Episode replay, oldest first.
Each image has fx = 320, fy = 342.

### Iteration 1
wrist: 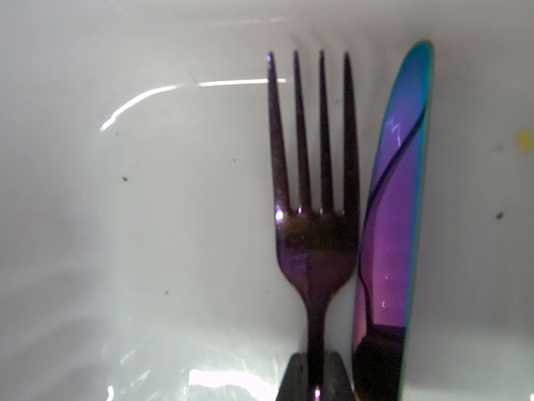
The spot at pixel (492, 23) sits 6.4 cm from the camera.

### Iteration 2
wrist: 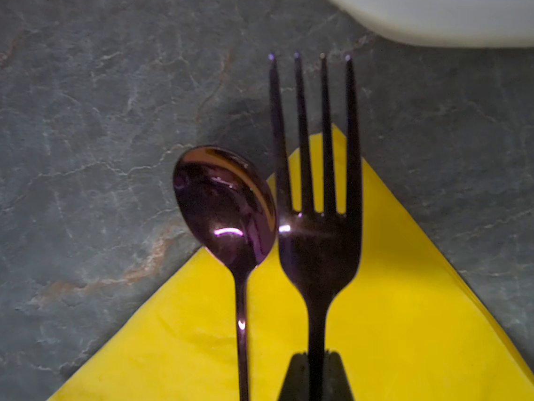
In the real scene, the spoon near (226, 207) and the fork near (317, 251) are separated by 4.3 cm, point to point.
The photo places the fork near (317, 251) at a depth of 8.4 cm.

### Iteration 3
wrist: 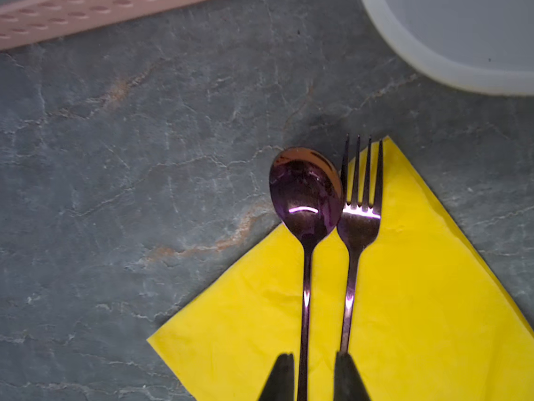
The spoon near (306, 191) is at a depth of 15.6 cm.
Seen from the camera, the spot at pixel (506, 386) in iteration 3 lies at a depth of 15.2 cm.
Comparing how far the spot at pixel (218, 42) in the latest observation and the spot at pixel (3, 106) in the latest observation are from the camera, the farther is the spot at pixel (3, 106) in the latest observation.
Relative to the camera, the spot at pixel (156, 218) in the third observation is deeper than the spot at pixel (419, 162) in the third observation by 6.7 cm.
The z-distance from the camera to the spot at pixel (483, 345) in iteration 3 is 15.4 cm.
